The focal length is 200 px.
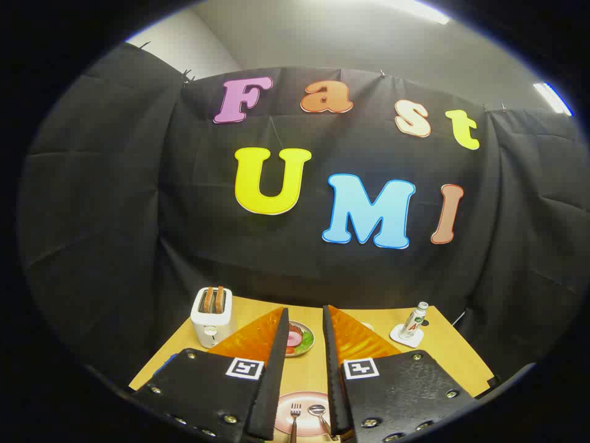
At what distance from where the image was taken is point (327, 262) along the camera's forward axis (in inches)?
29.75

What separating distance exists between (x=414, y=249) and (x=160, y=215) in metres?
1.158

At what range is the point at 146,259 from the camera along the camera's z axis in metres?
0.722

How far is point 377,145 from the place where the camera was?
653mm

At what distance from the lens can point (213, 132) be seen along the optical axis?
693mm

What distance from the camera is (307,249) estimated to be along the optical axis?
29.59 inches

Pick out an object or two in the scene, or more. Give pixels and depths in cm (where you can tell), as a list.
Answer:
- white toaster (212, 320): 42.9 cm
- spoon (318, 413)
- white coaster (407, 336): 55.4 cm
- pink plate (287, 407)

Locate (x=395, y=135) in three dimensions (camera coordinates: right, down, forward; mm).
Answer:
(386, -392, 636)

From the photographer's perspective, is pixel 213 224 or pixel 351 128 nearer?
pixel 351 128

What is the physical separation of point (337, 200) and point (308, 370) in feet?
2.228

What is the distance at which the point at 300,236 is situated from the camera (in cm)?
74.4

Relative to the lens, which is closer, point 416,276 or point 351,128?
point 351,128

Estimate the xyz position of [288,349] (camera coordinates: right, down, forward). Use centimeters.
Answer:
(-3.2, 46.9, 50.6)

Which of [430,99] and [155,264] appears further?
[155,264]

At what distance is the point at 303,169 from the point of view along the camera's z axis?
697 mm

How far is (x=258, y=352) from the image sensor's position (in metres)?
0.080

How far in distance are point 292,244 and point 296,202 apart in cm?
18.5

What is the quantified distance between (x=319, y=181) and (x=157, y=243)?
82.7cm
